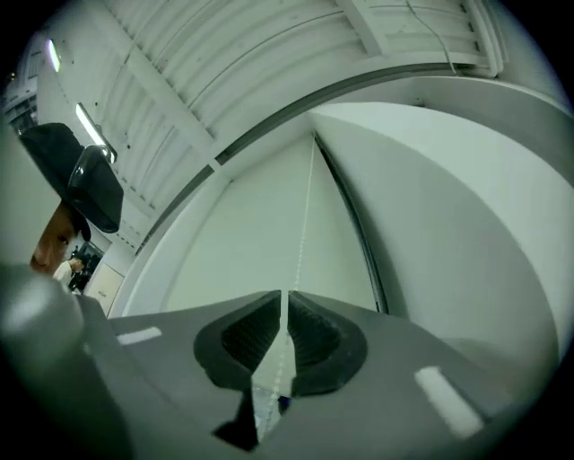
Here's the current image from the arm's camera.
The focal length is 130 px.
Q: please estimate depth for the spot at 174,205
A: ~1497 millimetres.
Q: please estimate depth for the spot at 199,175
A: ~1194 millimetres.
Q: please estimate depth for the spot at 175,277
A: ~504 millimetres.
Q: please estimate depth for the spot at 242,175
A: ~953 millimetres.
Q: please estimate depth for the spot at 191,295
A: ~368 millimetres.
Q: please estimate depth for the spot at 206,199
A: ~817 millimetres.
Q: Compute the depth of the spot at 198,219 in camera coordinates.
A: ~720 millimetres.
